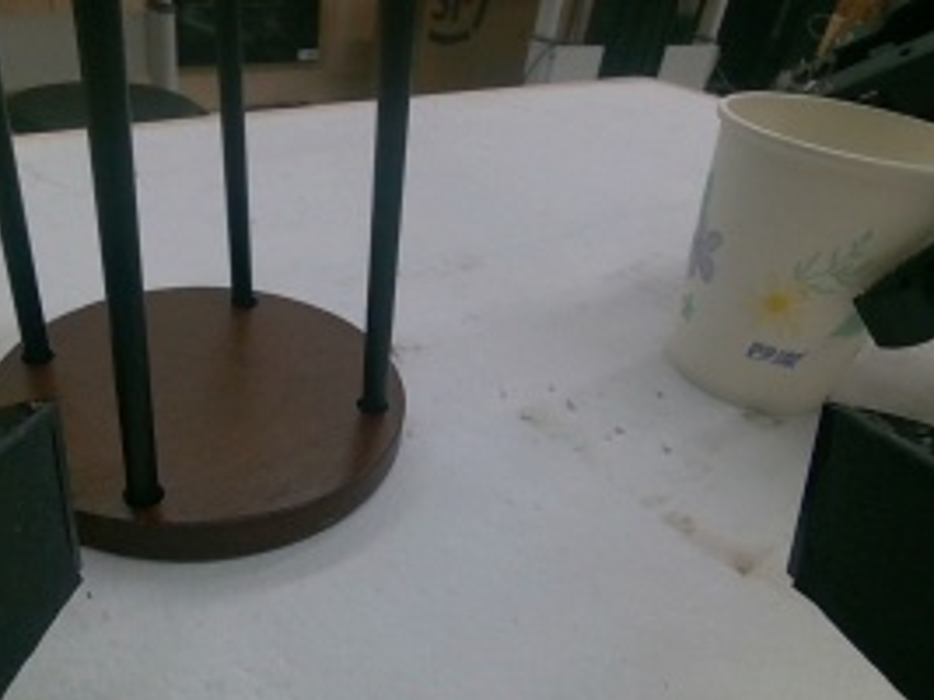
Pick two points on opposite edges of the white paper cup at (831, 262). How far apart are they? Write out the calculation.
Actual size: about 9.9 cm
Endpoints: (800, 413), (865, 105)
Apparent size = sqrt((865 - 800)^2 + (413 - 105)^2) = 315 px
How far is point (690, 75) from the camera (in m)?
2.39
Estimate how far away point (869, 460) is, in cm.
7.9
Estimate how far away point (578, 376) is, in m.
0.24
